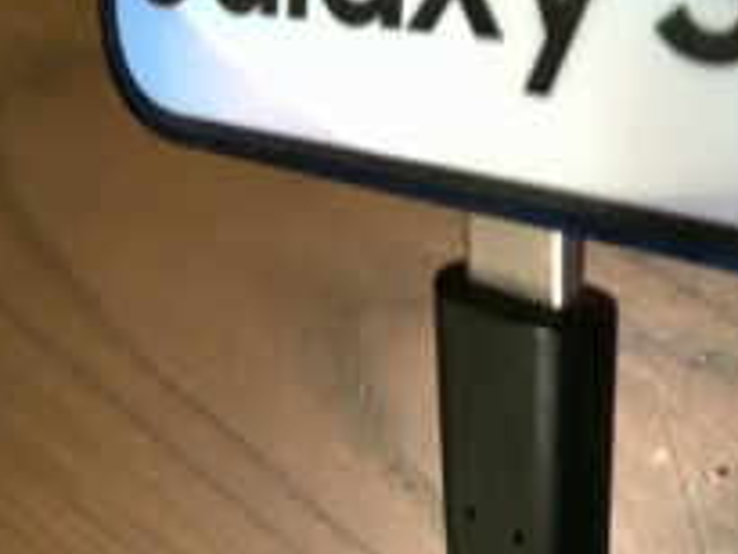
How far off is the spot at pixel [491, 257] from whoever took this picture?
About 8.4 centimetres.
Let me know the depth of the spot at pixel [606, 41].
6.5 centimetres from the camera.
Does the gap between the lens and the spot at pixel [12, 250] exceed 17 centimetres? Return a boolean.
true
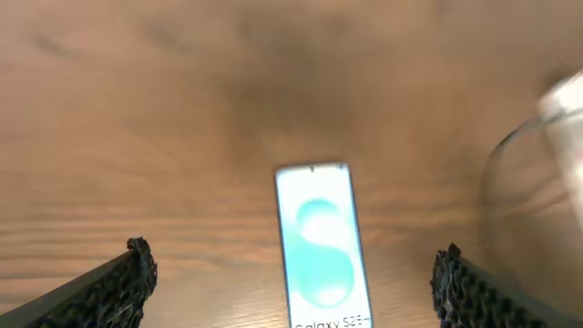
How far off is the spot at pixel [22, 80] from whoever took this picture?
About 27.3 centimetres.
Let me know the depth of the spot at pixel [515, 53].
34.9 centimetres from the camera.
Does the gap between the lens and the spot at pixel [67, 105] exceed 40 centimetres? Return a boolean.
false
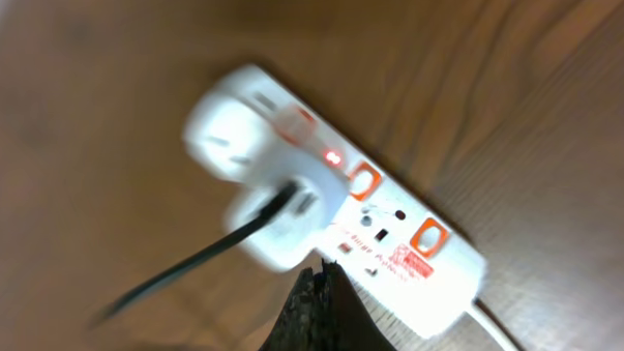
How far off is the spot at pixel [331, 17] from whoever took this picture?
About 21.9 centimetres.
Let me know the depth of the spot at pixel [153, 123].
25.5 centimetres from the camera.
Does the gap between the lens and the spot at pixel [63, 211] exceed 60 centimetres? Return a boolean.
false
